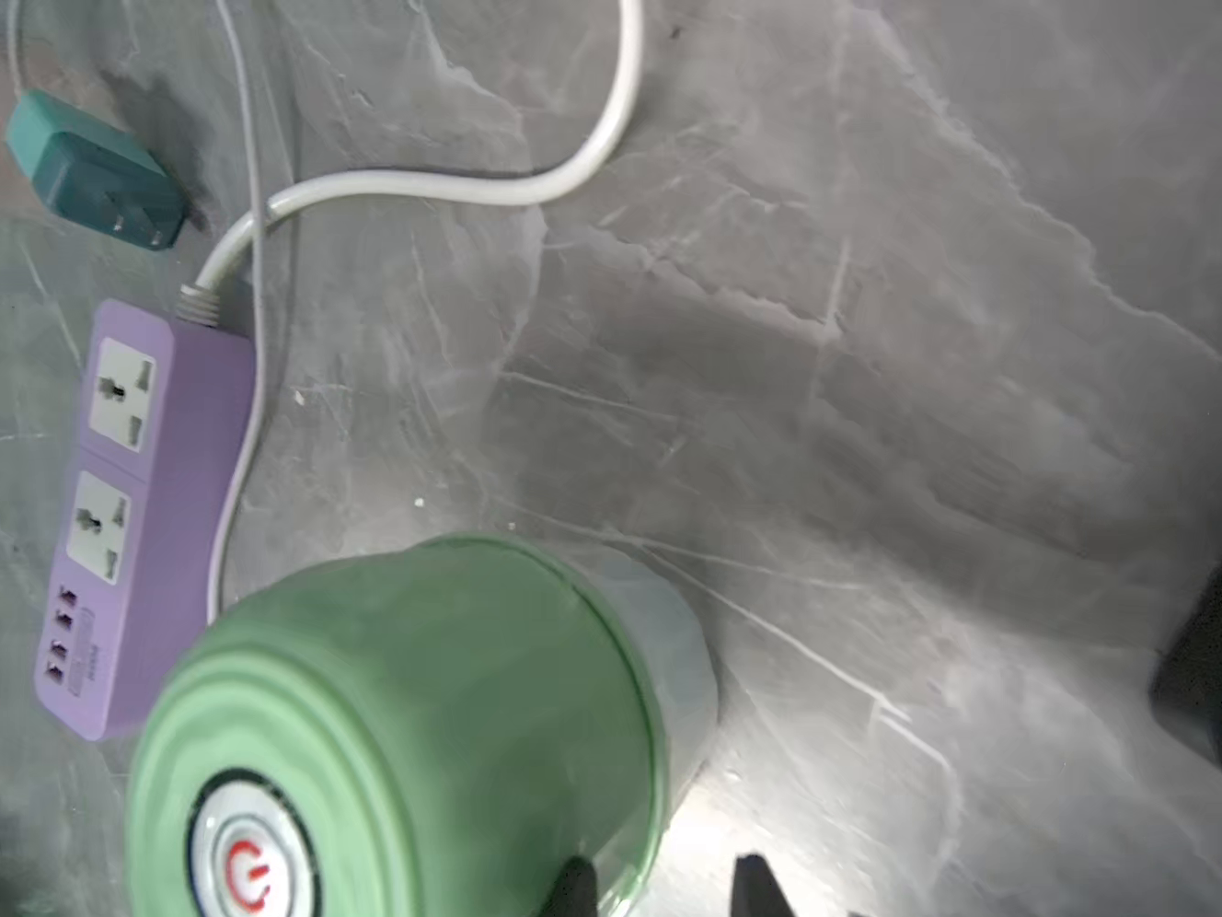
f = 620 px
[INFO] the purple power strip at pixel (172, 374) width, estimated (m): 0.059
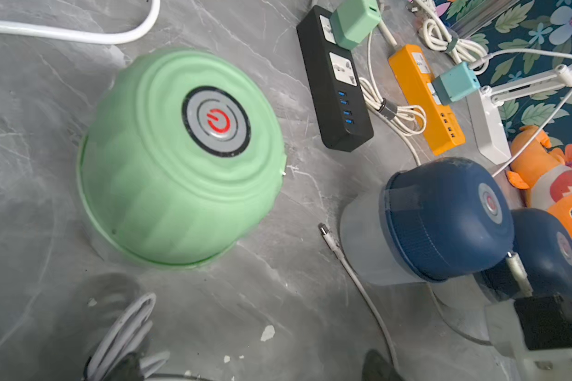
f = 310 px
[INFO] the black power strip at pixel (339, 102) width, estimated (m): 0.054
